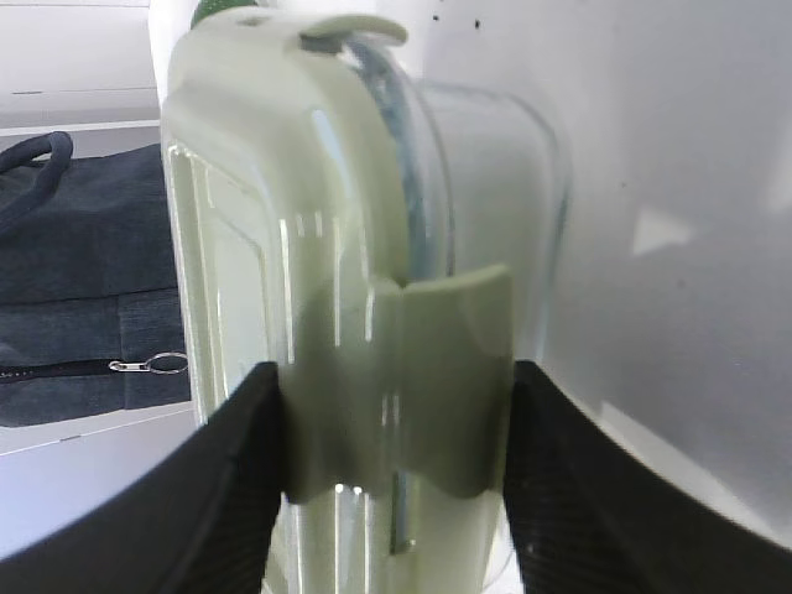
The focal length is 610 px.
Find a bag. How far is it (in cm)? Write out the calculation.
Position in the image: (89, 293)
Edges: (64, 134), (95, 413)
Apparent span = sqrt((95 - 64)**2 + (413 - 134)**2) = 281 px
Real span ~ 19.7 cm
Depth = focal length * real span / apparent span = 610 * 19.7 / 281 = 42.8 cm
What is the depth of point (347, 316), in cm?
9.0
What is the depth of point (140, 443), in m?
1.47
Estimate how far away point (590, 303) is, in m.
0.12
